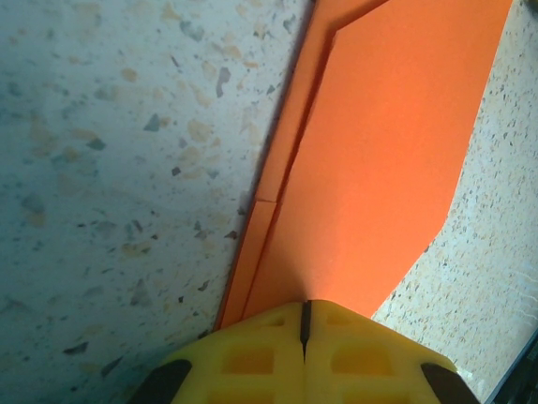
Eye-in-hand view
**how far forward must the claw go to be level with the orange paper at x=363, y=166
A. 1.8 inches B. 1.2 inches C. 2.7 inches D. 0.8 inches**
D

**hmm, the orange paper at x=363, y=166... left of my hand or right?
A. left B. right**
B

